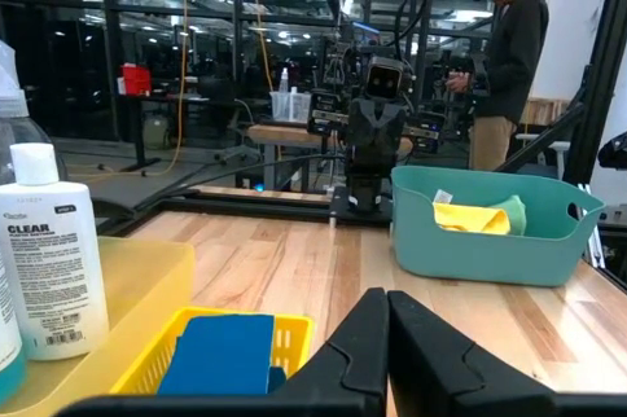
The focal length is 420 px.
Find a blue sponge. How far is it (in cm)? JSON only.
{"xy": [220, 364], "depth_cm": 27.1}
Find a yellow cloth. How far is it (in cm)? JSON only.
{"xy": [456, 218], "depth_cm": 59.7}
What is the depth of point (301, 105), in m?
2.260
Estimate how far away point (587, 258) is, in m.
0.679
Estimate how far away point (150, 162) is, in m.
4.324
